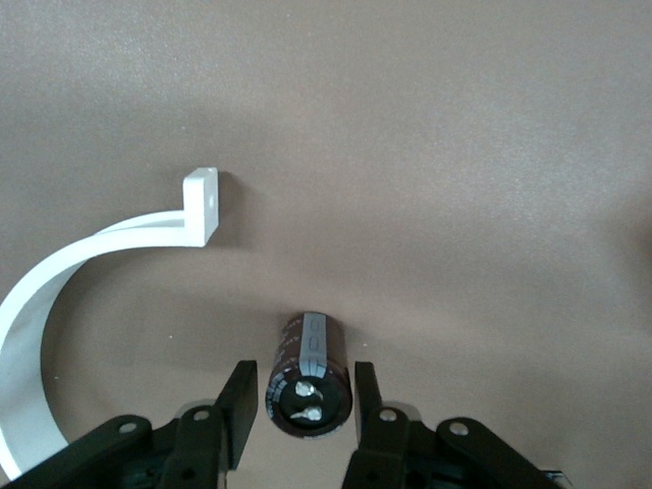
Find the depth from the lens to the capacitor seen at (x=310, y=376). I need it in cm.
The estimated depth of the capacitor seen at (x=310, y=376) from the camera is 12.6 centimeters.
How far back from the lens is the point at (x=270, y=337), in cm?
The range from the camera to the point at (x=270, y=337) is 17.5 centimeters.
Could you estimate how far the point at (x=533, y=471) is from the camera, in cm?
In this image, the depth of the point at (x=533, y=471) is roughly 9.2 centimeters.
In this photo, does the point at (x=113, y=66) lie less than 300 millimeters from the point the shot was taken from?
Yes.
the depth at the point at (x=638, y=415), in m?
The depth of the point at (x=638, y=415) is 0.189 meters.
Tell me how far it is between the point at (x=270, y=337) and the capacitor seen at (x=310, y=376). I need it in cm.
Between the point at (x=270, y=337) and the capacitor seen at (x=310, y=376), the distance is 5.3 centimeters.
